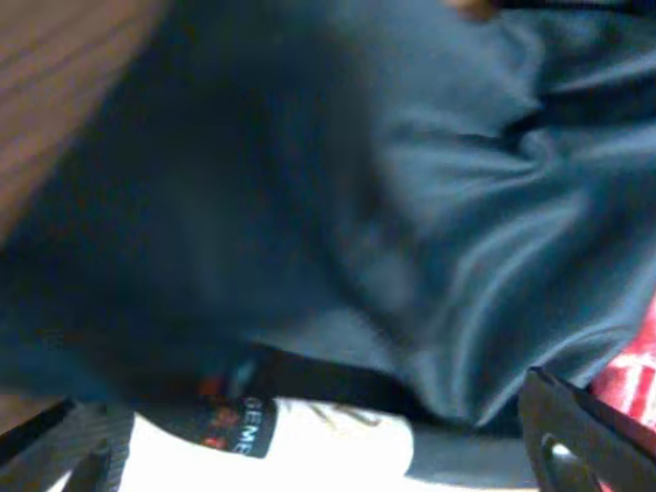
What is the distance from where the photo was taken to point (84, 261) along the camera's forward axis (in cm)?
9.1

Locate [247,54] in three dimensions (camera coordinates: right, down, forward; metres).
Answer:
(-0.018, -0.043, 0.098)

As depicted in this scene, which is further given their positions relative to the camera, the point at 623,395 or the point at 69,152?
the point at 623,395

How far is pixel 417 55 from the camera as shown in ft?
0.37

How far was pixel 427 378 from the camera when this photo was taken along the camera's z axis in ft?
0.42

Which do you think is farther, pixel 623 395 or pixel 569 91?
pixel 623 395

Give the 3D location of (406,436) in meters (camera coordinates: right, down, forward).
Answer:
(0.022, 0.054, 0.126)

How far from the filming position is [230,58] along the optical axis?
0.318 ft

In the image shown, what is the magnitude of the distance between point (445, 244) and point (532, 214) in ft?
0.10

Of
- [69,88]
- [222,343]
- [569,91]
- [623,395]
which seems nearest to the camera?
[69,88]

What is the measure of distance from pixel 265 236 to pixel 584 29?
0.11 m

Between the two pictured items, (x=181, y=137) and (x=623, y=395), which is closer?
(x=181, y=137)

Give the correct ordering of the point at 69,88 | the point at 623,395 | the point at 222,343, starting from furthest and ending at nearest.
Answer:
the point at 623,395, the point at 222,343, the point at 69,88

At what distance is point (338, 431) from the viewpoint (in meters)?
0.12

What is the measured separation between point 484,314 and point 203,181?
0.289 feet

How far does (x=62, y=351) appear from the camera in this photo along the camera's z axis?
0.299 feet

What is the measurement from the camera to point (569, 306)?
0.452ft

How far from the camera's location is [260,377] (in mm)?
111

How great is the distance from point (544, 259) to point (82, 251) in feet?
0.42

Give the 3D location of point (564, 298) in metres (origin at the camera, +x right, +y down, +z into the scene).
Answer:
(0.073, 0.016, 0.138)

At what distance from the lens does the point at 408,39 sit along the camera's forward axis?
0.11 metres

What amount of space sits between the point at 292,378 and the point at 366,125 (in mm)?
67

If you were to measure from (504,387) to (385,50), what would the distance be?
0.330ft
